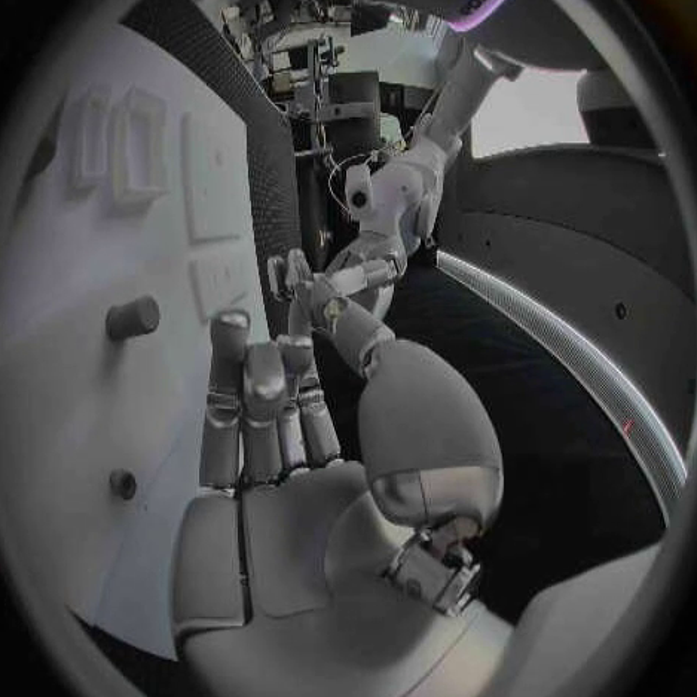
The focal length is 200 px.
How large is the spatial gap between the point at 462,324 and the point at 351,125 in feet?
4.895

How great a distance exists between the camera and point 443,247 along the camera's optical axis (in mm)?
2567

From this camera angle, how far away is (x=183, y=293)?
0.465 feet

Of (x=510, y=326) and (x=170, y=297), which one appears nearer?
(x=170, y=297)

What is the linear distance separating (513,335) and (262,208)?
1.844 meters

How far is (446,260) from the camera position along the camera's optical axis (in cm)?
255.3

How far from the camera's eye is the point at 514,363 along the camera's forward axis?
1.125 metres

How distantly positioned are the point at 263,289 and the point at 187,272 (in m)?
0.207

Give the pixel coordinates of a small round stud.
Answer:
[125, 483]

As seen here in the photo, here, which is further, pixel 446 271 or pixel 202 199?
pixel 446 271

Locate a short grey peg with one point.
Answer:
[134, 315]

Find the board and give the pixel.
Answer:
(67, 274)

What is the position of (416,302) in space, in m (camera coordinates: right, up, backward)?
(0.737, 0.398, -2.068)

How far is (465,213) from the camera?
188.3 centimetres

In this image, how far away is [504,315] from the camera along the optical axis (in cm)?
155.8

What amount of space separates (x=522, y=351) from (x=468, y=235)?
51.18 inches

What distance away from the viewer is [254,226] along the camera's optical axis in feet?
0.990

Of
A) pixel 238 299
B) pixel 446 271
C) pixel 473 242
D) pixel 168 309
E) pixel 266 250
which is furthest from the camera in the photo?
pixel 446 271

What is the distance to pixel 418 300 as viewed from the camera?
6.877 ft

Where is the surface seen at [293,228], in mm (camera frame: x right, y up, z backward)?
(-176, 311, -586)
